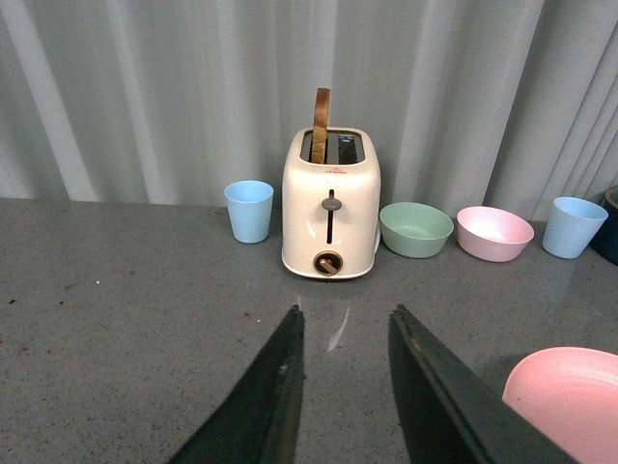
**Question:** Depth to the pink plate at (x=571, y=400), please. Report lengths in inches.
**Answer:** Roughly 15.6in from the viewpoint.

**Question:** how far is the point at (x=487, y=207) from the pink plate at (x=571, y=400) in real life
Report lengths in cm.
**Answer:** Approximately 37.4cm.

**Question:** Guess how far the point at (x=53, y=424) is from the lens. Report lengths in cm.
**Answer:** It's about 36.3cm away.

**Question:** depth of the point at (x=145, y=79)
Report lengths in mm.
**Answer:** Looks like 616mm.

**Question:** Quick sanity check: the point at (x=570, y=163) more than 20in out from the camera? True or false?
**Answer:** True.

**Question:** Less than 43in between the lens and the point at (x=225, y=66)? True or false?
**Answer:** True.

